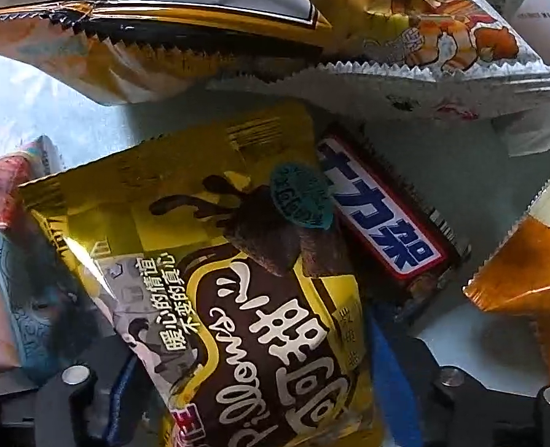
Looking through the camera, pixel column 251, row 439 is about 0.078m away.
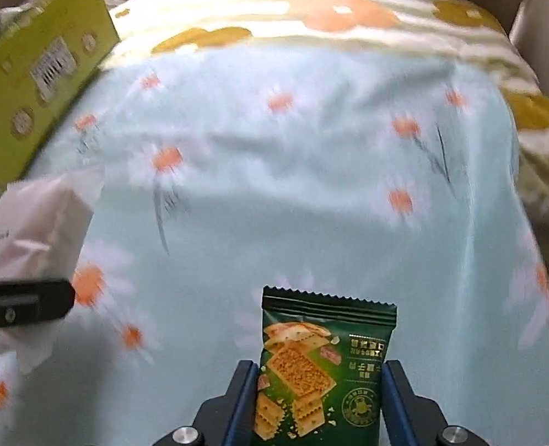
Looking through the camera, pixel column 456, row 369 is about 0.137m away.
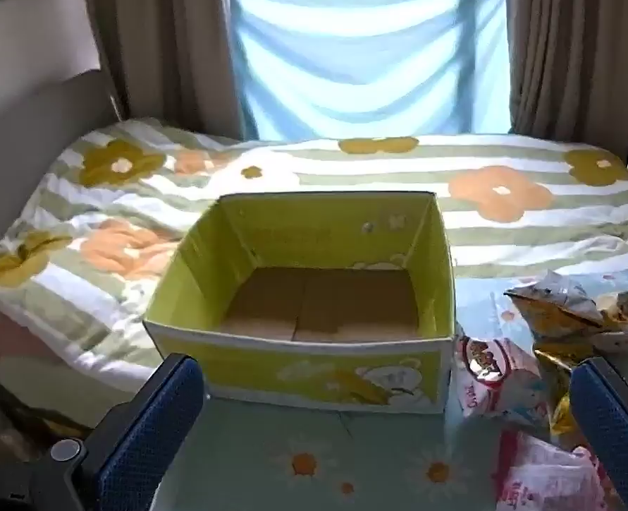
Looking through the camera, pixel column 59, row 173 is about 1.251m away.
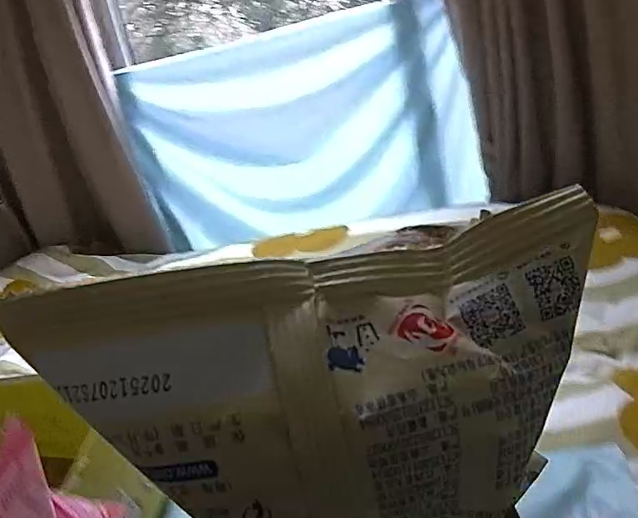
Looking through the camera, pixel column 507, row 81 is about 1.169m away.
